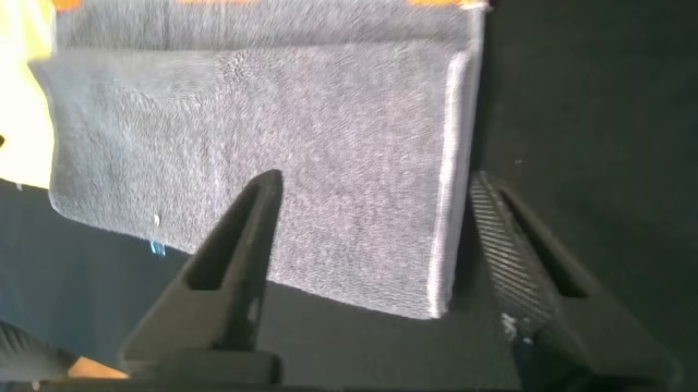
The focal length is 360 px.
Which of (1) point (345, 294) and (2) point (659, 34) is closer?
(2) point (659, 34)

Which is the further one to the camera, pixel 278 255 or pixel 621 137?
pixel 278 255

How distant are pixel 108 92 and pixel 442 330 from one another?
29.9cm

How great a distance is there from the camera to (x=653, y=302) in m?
0.167

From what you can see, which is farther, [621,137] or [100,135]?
[100,135]

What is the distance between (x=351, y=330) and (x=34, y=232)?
0.417 metres

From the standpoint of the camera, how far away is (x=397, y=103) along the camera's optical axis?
188mm

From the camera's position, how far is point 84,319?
16.27 inches

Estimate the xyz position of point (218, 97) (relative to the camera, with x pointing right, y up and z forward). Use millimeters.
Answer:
(-84, 68, 233)

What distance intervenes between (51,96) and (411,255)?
0.334m

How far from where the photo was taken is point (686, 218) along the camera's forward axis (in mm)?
155

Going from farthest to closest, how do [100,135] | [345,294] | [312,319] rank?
[100,135] > [312,319] > [345,294]

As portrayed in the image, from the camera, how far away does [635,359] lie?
0.067 meters

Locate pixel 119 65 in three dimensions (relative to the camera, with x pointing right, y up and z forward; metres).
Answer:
(-0.169, 0.100, 0.260)

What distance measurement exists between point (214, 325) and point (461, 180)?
15.1 cm

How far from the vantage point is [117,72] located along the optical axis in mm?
262

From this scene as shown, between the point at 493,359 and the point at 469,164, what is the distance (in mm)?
118

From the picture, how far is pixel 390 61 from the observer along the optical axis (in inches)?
7.23

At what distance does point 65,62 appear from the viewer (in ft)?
0.934

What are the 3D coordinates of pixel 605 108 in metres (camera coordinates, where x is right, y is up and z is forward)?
(0.117, 0.041, 0.158)

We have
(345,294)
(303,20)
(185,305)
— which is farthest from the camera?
(345,294)

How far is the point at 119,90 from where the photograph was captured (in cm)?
26.7

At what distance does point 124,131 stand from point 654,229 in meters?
0.344
